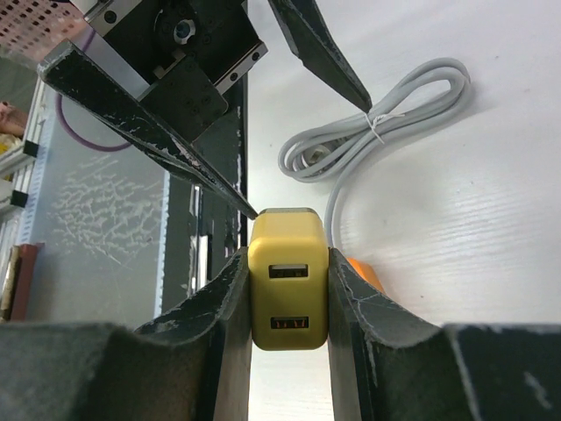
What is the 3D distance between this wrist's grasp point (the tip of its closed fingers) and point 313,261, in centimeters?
3.1

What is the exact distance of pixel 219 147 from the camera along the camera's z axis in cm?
47.4

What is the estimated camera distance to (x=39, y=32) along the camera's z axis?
31.89 inches

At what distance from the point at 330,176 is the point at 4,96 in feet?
15.377

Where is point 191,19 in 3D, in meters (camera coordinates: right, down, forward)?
(-0.050, -0.108, 0.215)

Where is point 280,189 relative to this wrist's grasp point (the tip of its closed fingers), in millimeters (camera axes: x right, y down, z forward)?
(-4, -40, 256)

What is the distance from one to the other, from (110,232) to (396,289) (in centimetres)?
41.3

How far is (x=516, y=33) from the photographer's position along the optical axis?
313 mm

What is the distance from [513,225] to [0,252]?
0.825m

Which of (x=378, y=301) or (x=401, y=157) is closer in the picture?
(x=378, y=301)

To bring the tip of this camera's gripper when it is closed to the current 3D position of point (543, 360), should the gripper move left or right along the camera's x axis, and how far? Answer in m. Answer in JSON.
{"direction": "right", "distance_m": 0.019}

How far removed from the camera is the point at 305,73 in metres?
0.434

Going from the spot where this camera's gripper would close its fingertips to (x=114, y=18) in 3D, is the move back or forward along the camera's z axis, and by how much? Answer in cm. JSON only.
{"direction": "forward", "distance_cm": 4.3}

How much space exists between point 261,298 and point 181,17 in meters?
0.170

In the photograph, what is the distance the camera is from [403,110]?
13.72 inches

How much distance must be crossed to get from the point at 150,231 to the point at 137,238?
2.6 centimetres

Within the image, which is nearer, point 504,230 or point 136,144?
point 136,144

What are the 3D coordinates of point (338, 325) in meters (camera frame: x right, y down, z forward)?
(0.015, 0.029, 0.093)

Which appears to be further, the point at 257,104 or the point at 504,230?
the point at 257,104

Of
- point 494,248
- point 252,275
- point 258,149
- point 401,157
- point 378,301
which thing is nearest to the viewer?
point 378,301

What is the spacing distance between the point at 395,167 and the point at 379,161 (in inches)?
0.66

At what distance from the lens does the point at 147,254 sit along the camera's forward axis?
1.595 feet

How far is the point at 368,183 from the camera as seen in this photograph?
13.75 inches

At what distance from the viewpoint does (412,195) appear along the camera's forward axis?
12.72 inches

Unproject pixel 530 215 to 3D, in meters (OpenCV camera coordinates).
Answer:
(0.184, 0.004, 0.270)

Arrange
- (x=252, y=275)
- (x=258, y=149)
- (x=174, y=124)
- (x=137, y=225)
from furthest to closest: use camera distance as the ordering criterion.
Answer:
(x=137, y=225) > (x=258, y=149) > (x=174, y=124) > (x=252, y=275)

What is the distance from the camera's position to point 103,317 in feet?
1.633
